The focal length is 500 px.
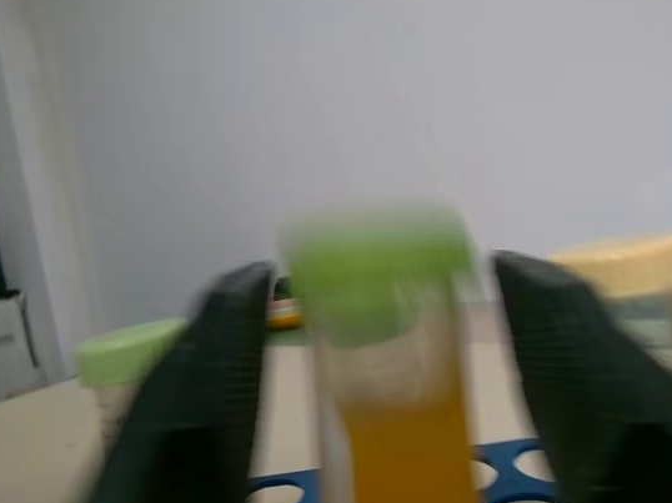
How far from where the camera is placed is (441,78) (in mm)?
738

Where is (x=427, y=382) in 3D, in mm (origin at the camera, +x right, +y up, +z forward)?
(18, -25, 94)

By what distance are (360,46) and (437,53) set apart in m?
0.127

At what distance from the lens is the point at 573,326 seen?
0.071 metres

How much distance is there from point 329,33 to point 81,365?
766mm

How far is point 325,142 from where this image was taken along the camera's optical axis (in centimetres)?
84.1

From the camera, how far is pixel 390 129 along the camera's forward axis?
774 millimetres

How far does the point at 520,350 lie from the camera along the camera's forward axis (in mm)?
83

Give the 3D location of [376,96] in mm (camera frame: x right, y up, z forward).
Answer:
(65, 248, 780)

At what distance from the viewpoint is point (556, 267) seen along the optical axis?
0.087 metres

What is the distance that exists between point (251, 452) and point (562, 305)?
0.053 m

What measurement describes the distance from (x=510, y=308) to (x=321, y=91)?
79.7 centimetres

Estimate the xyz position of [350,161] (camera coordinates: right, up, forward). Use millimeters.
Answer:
(24, 150, 818)

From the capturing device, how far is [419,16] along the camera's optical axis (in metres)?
0.741

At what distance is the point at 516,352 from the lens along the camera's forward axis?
8.5cm

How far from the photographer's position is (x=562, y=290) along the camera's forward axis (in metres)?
0.075

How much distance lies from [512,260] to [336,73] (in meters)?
0.780

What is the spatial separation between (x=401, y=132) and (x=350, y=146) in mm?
93
